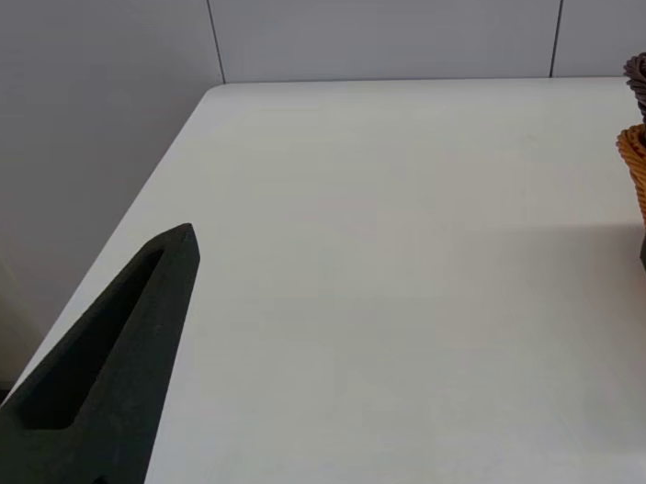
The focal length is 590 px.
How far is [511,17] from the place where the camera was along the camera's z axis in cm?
66.1

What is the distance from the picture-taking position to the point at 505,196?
1.670ft

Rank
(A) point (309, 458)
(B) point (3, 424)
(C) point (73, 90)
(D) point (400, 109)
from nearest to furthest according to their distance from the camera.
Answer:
(B) point (3, 424) → (A) point (309, 458) → (D) point (400, 109) → (C) point (73, 90)

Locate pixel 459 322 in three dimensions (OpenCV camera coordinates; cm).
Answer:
(9.4, 5.5, 39.5)

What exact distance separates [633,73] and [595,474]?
25.9 centimetres

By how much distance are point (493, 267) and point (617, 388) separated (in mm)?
130

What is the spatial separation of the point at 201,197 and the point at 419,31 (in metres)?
0.329

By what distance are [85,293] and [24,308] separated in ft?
2.175

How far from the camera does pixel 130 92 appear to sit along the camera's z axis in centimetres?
76.7

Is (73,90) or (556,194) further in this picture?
(73,90)

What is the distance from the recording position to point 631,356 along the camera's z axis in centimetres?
35.7

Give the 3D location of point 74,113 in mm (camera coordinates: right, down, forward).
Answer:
(-311, -162, 794)

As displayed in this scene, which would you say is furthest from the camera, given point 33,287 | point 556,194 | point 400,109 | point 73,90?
point 33,287

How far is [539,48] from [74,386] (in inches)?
27.68

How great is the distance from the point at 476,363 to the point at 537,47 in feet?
1.516

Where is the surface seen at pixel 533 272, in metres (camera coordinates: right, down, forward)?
(0.158, 0.023, 0.429)

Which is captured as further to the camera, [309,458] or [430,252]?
[430,252]

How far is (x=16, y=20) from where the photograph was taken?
727 millimetres

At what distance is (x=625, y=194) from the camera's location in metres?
0.498

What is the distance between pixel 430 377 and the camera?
360 millimetres

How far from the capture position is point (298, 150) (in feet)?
1.972

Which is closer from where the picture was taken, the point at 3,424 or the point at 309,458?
the point at 3,424

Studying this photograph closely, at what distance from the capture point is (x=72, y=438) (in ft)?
0.243
